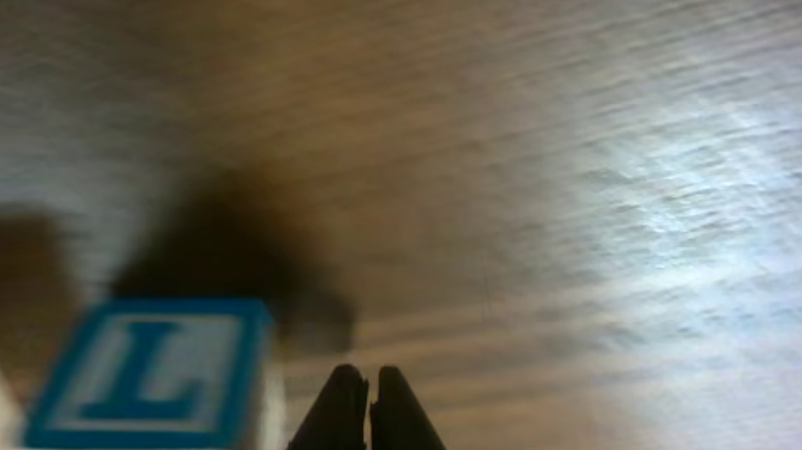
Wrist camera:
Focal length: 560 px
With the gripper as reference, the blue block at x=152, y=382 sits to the left.
